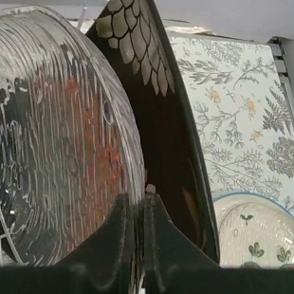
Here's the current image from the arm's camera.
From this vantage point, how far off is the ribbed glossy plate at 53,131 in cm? Somewhere near 19.4cm.
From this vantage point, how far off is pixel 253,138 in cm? Somewhere near 50.5cm.
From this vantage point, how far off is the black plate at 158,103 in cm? Somewhere near 24.6cm.
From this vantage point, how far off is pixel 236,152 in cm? Somewhere near 48.5cm.
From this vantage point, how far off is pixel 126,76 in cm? Somewhere near 27.6cm.
